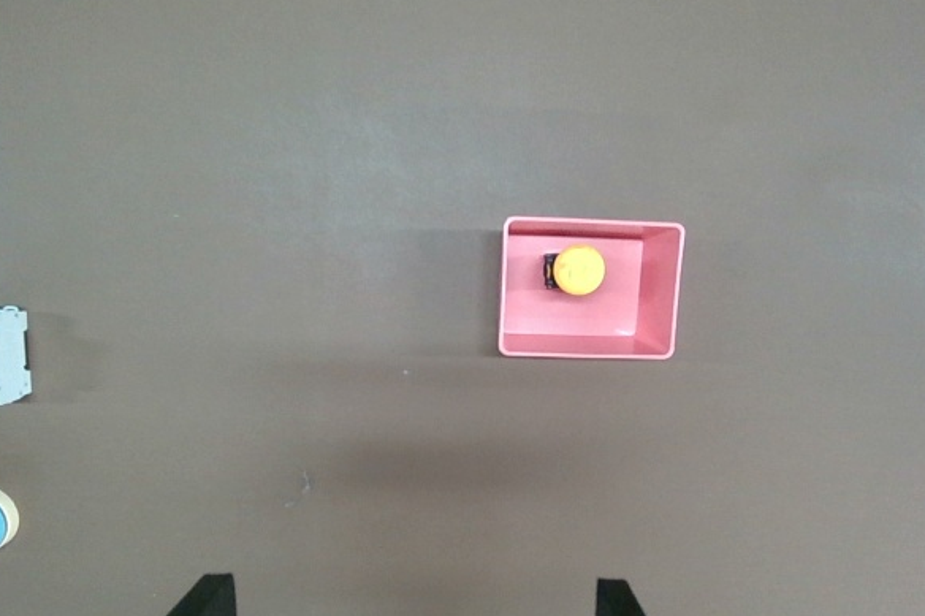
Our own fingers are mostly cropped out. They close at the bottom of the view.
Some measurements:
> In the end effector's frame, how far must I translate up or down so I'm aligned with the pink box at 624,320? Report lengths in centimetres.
6.0 centimetres up
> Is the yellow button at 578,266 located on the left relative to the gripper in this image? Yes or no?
no
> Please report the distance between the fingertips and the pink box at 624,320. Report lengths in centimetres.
44.2 centimetres
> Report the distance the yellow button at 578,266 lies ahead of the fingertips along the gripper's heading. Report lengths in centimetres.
31.9 centimetres
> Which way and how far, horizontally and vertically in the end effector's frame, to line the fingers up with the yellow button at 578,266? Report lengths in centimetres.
10.3 centimetres to the right, 10.4 centimetres up
